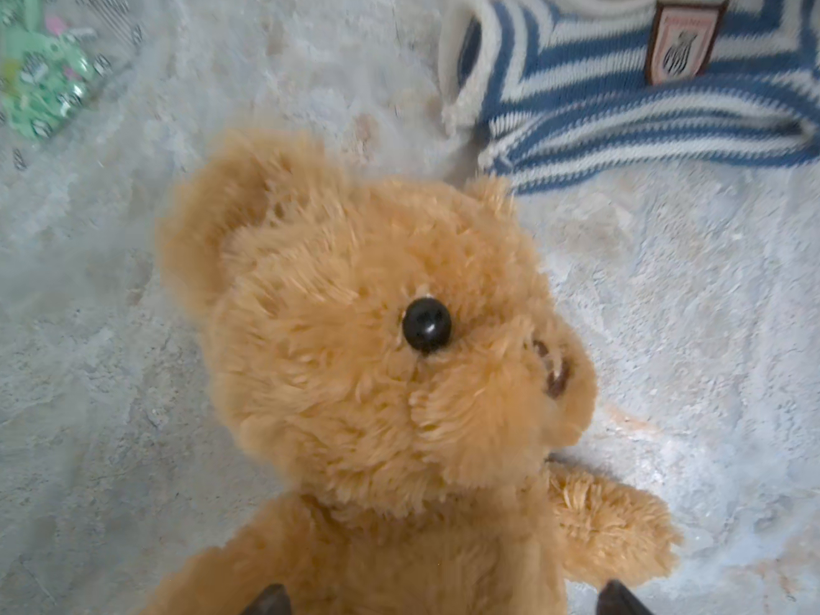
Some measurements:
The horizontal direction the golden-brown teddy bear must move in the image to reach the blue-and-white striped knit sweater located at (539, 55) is right.
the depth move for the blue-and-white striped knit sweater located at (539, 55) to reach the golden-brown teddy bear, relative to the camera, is closer
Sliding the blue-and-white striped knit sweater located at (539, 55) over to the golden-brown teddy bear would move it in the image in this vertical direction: down.
